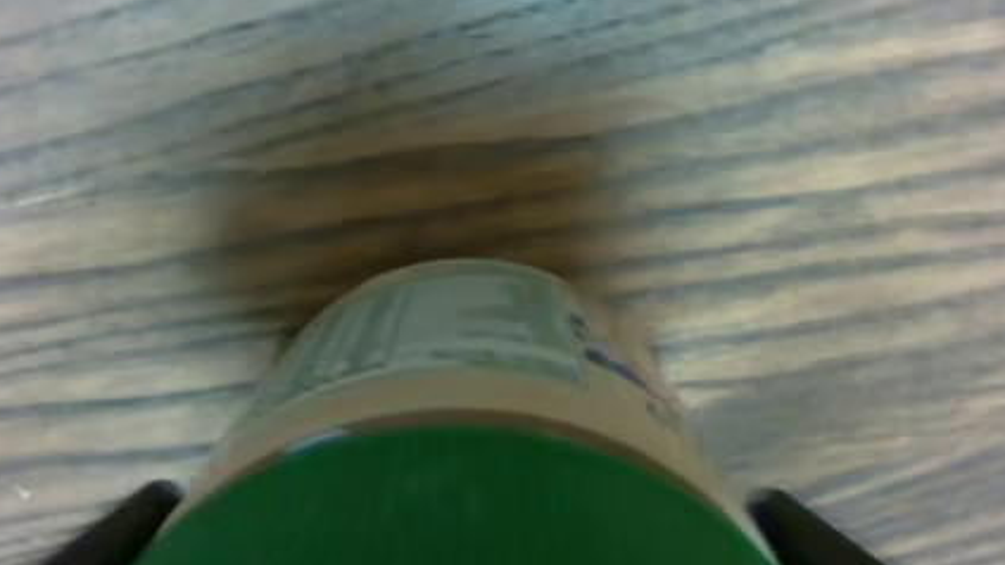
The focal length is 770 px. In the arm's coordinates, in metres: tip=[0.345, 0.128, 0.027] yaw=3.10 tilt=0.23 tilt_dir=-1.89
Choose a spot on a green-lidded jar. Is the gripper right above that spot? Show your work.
Green-lidded jar: at (459, 518)
Going straight down, the gripper lands at: (474, 419)
Offset right in the picture ≈ -0.004 m
Offset up in the picture ≈ 0.020 m (measured in the arm's xy plane; from this camera angle, the point appears below the landing spot)
Picture right, in the arm's axes = (cos(yaw), sin(yaw)) = (cos(3.10), sin(3.10)) = (-0.999, 0.042)
Picture up, in the arm's axes = (-sin(yaw), cos(yaw)) = (-0.042, -0.999)
Move = offset right * picture right + offset up * picture up = -0.004 * (-0.999, 0.042) + 0.020 * (-0.042, -0.999) = (0.003, -0.020) m
Target = tip + move = (0.345, 0.128) + (0.003, -0.020) = (0.348, 0.108) m
Length of the move = sqrt(0.003^2 + (-0.020)^2) = 0.02022 m
Lined up (within 0.02 m)? 0.02022 >= 0.02, so no
